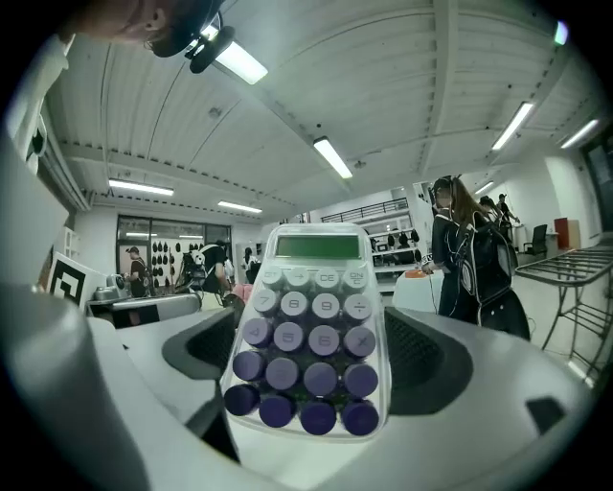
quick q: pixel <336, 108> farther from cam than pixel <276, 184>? Nope
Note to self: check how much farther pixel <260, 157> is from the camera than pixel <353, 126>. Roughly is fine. 0.5 m
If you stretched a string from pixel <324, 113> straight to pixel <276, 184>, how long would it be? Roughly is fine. 2.1 m
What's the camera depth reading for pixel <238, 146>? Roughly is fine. 1.9 m
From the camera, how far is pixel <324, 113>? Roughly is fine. 1.5 m
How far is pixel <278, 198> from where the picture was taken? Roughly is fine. 4.1 m
